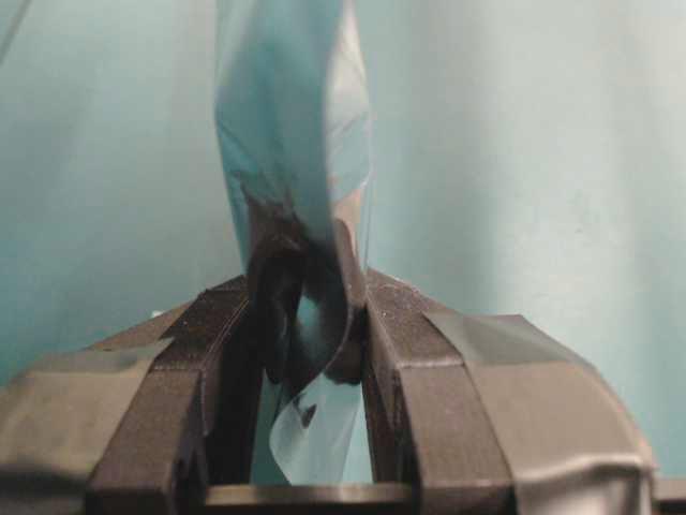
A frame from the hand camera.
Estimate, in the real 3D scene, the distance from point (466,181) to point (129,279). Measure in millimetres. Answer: 102
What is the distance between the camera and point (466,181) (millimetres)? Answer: 206
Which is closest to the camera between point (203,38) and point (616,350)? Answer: point (616,350)
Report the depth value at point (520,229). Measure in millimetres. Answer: 199
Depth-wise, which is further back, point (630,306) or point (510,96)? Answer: point (510,96)
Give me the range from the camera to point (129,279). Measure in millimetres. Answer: 180
